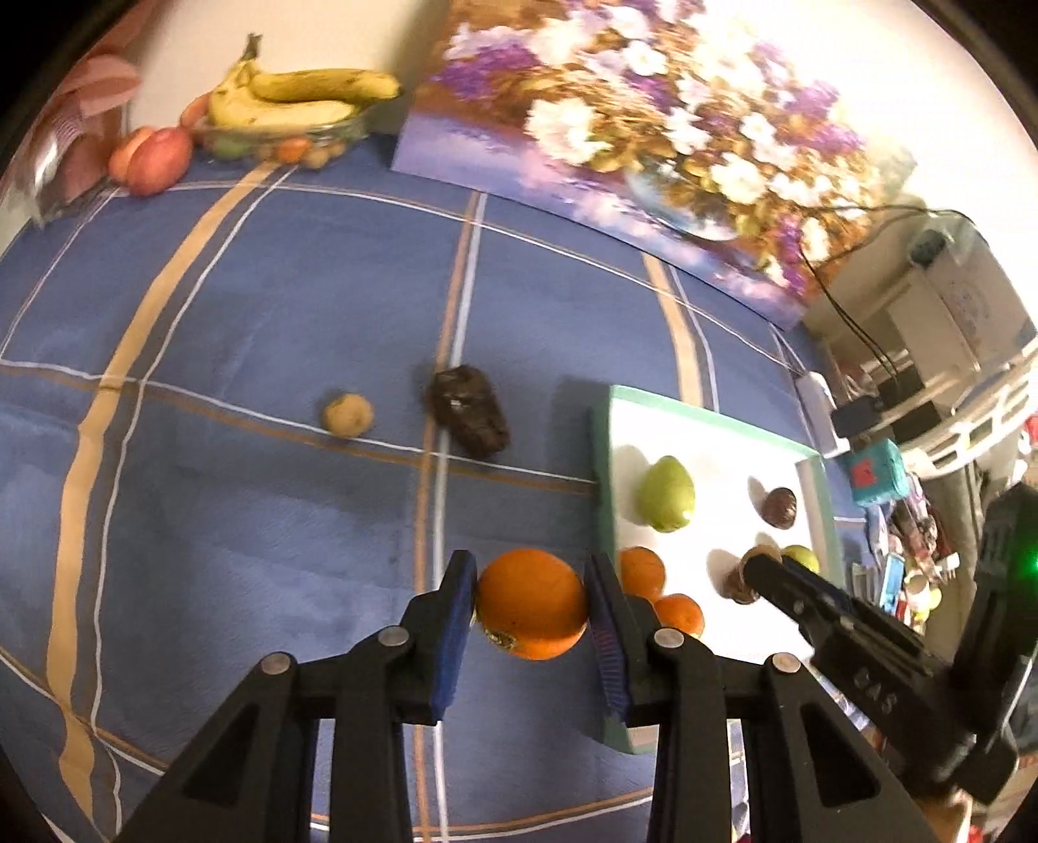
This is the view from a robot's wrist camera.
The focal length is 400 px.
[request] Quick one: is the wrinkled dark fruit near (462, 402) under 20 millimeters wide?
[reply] No
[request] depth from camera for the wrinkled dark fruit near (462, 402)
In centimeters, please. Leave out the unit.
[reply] 21
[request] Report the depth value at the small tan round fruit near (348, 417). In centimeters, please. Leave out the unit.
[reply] 20
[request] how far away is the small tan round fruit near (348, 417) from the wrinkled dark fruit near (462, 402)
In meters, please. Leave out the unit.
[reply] 0.06
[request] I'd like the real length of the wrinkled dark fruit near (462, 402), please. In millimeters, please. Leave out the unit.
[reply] 55
